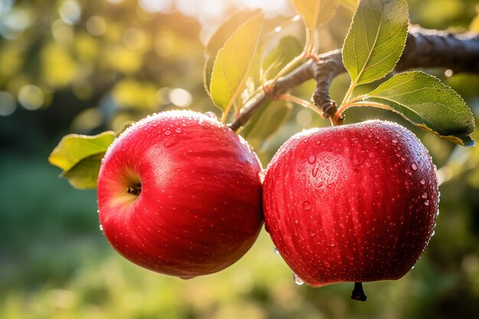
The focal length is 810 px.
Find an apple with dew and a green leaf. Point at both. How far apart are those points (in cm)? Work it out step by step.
Apple with dew: at (350, 203), depth ≈ 34.8 cm
Green leaf: at (428, 105), depth ≈ 35.6 cm
Gap in the image plane ≈ 5.5 cm
Depth gap = 35.6 - 34.8 = 0.8 cm
Total distance = √(gap in the image plane² + depth gap²) = √(5.5² + 0.8²) = 5.6 cm
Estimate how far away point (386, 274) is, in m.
0.37
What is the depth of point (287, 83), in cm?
41.4
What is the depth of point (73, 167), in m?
0.44
